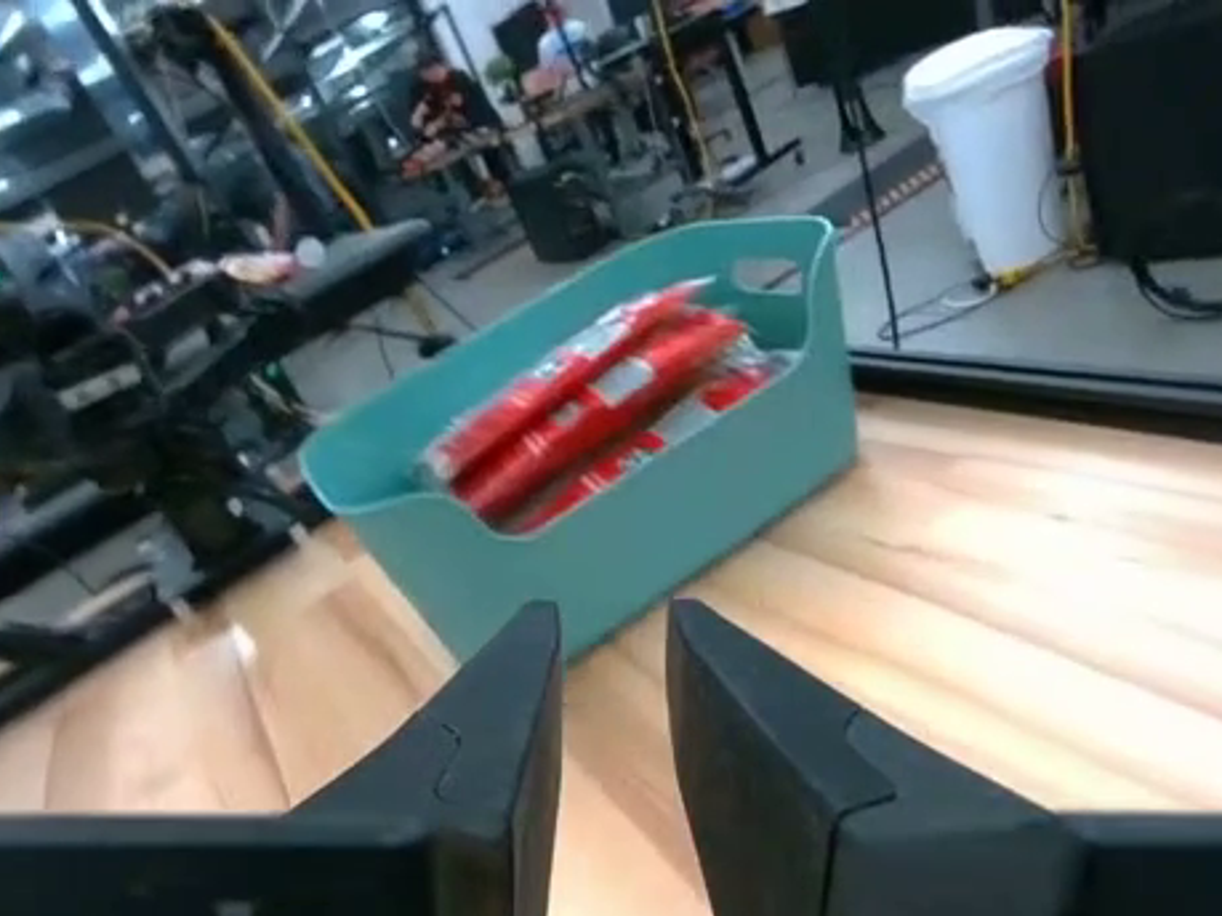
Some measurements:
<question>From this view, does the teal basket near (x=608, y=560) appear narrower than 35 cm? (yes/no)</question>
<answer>Yes.</answer>
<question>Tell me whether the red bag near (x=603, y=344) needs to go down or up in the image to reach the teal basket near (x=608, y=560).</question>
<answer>Down.</answer>
